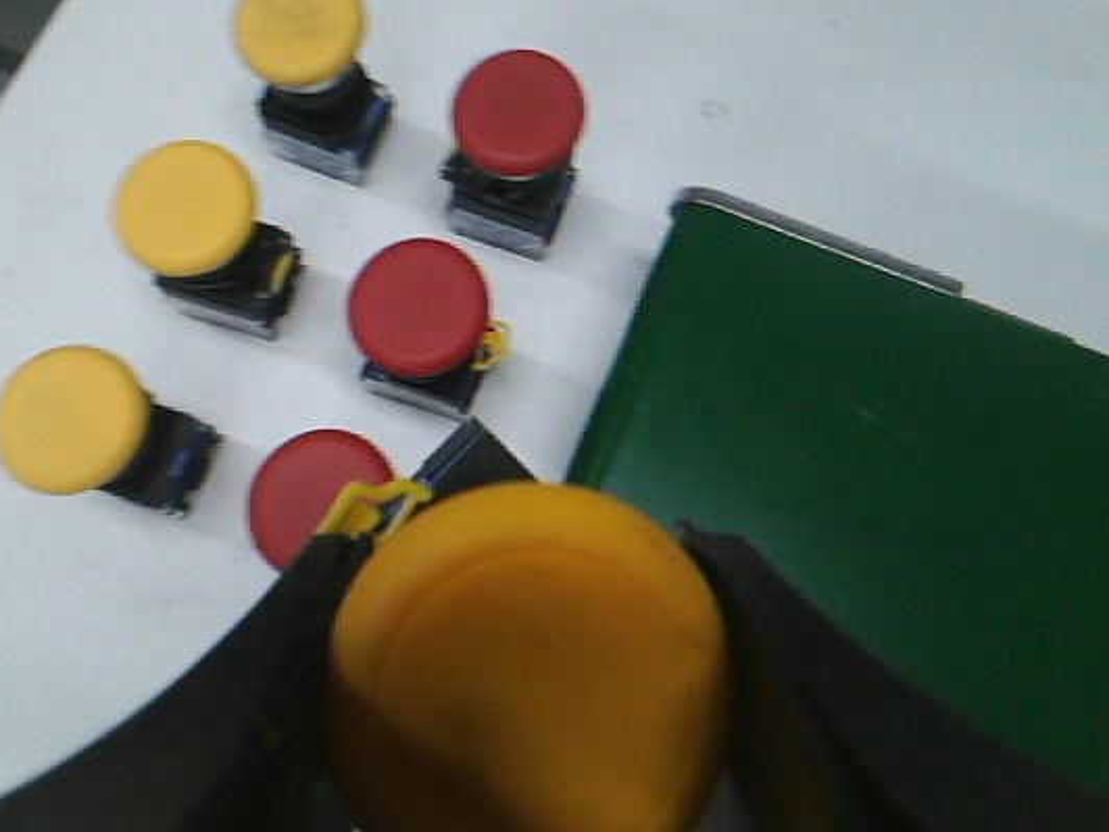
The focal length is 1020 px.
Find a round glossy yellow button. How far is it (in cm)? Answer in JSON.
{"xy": [532, 674], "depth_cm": 9.3}
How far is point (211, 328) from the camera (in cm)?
34.1
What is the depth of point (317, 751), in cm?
9.6
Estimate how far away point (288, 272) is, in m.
0.317
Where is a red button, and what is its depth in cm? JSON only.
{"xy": [520, 107], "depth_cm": 28.1}
